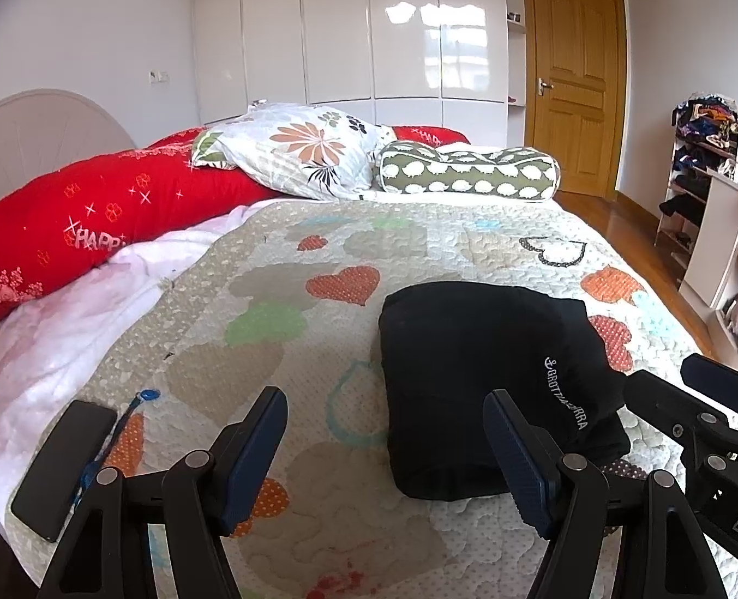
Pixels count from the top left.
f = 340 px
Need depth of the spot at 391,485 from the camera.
The spot at 391,485 has a depth from the camera of 19.9cm.

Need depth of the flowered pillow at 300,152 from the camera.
The flowered pillow at 300,152 has a depth from the camera of 68.3cm.

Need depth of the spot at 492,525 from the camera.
The spot at 492,525 has a depth from the camera of 16.6cm.

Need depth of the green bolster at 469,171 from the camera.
The green bolster at 469,171 has a depth from the camera of 66.4cm.

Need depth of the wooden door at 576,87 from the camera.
The wooden door at 576,87 has a depth from the camera of 200.4cm.

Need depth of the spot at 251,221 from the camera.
The spot at 251,221 has a depth from the camera of 63.0cm.

